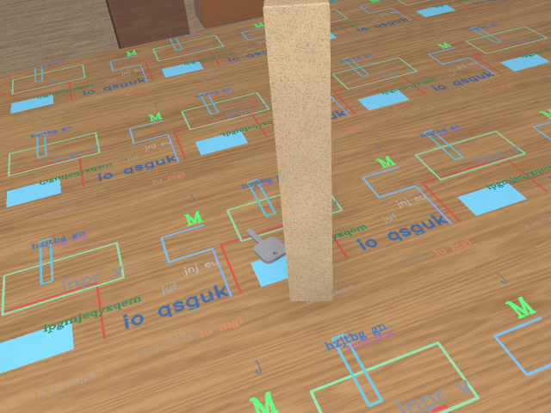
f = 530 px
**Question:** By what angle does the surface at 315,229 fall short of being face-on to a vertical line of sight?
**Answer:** ~90 degrees

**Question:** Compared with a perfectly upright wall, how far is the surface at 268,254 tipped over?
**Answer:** ~89 degrees

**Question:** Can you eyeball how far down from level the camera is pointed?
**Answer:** ~41 degrees

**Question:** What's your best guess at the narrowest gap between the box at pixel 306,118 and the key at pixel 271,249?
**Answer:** ~0.4 cm

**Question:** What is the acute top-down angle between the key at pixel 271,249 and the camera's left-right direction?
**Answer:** ~53 degrees

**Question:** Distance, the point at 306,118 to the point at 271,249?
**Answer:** ~18.2 cm

